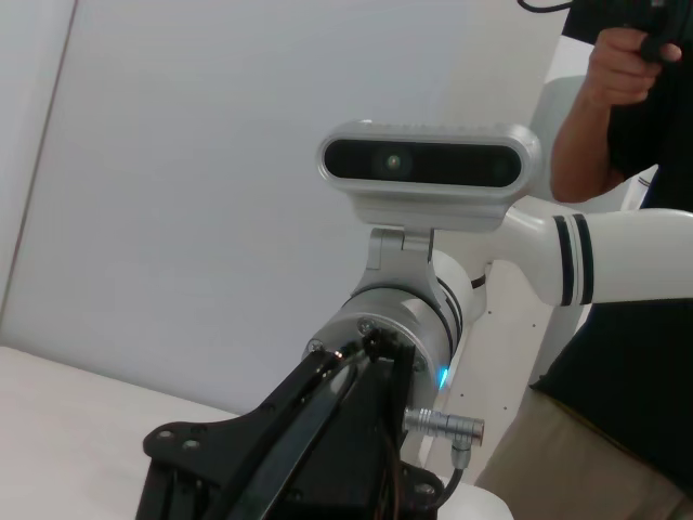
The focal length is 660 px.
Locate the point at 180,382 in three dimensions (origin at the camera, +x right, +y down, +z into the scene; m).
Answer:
(-0.176, 0.133, 0.731)

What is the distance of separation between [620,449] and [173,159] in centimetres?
62.4

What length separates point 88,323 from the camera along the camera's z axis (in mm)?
726

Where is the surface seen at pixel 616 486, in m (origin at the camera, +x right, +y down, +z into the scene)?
(0.337, 0.272, 0.809)

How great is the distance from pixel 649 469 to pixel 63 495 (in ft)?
2.115

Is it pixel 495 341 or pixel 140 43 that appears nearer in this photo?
pixel 140 43

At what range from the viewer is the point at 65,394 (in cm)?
67.9

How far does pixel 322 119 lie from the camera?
0.681 meters

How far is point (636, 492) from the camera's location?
797 mm

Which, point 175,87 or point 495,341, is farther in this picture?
point 495,341

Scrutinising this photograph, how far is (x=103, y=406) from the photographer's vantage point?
2.220 ft

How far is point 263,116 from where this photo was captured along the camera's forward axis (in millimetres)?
683

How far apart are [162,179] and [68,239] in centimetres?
12.3

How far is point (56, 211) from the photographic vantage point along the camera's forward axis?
0.708m

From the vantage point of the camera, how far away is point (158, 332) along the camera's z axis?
72.4 centimetres

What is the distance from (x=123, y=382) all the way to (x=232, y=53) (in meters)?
0.378
